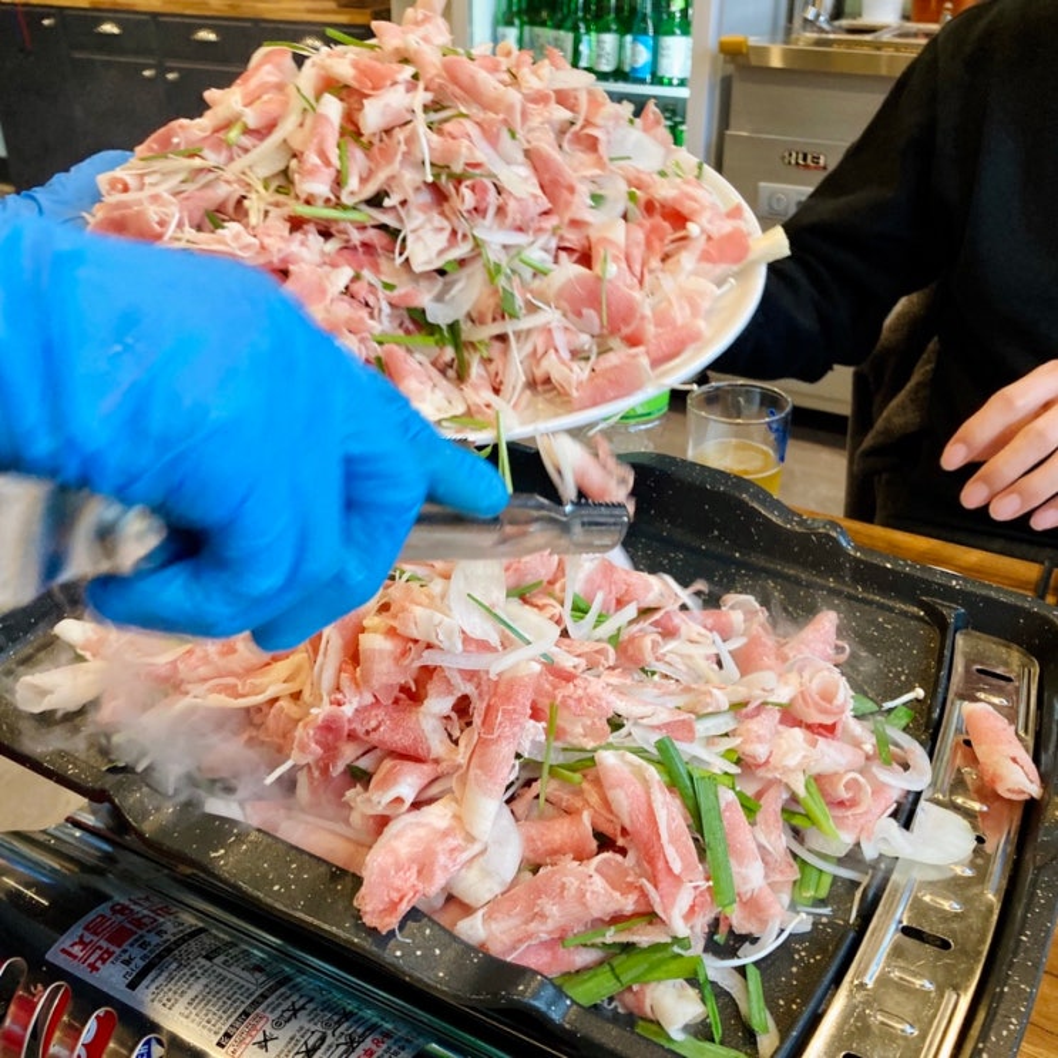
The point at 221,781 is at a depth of 0.710 meters.
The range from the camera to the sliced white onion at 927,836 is 0.679 meters.
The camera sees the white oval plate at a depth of 0.768 meters.
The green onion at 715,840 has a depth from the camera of 0.668 meters.
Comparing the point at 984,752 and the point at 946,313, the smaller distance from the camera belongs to the point at 984,752.
